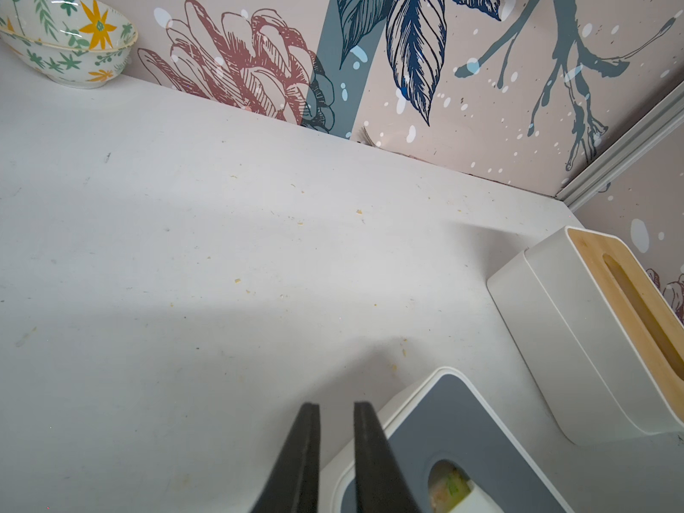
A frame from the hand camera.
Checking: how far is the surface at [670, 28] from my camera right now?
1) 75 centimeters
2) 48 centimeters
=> 2
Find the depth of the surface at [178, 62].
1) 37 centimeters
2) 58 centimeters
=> 1
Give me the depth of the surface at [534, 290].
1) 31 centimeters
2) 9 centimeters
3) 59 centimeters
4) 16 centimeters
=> 1
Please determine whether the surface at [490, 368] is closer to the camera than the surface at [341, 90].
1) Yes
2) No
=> 1
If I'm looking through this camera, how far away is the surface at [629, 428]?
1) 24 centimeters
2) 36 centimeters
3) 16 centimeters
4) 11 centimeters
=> 1
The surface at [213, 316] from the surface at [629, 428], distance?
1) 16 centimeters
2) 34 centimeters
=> 2
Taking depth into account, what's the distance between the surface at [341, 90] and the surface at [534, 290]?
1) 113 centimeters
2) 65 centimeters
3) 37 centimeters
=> 3
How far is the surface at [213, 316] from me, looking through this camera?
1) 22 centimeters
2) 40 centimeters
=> 1
